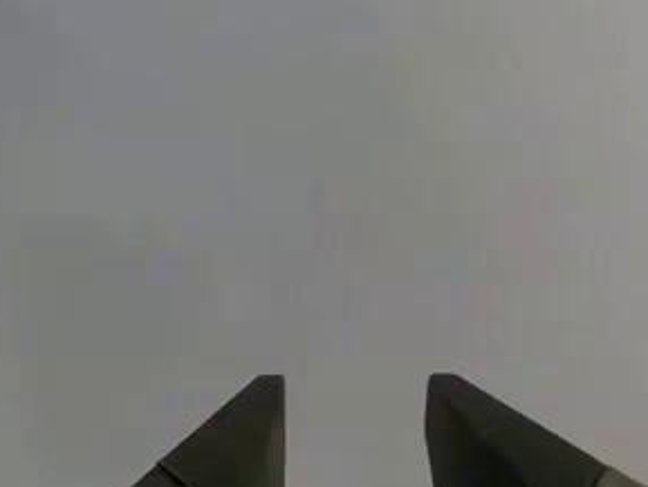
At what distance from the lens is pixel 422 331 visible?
0.622 ft

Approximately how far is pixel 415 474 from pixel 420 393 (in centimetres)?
2.2

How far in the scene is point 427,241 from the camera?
0.618 feet

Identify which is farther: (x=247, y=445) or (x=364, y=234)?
(x=364, y=234)

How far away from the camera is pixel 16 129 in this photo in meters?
0.174

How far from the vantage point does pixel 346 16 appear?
0.183 metres

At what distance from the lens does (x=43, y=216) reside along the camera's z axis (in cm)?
17.6

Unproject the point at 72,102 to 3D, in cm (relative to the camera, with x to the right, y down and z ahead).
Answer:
(-6.0, -3.4, 17.5)

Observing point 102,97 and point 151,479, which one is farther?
point 102,97

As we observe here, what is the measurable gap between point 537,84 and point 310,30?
0.059 metres

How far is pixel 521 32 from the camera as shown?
189mm

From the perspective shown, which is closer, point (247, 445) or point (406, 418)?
point (247, 445)

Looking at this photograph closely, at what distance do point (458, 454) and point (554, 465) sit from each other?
0.054 ft

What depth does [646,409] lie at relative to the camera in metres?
0.199

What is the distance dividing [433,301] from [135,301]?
7.6 centimetres

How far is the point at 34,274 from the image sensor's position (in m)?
0.176

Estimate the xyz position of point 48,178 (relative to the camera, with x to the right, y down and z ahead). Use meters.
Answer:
(-0.067, -0.015, 0.175)

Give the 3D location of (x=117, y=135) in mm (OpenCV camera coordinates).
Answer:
(-50, -26, 177)

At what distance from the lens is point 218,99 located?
180 millimetres

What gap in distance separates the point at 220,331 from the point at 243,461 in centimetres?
11.0

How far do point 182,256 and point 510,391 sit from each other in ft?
0.305
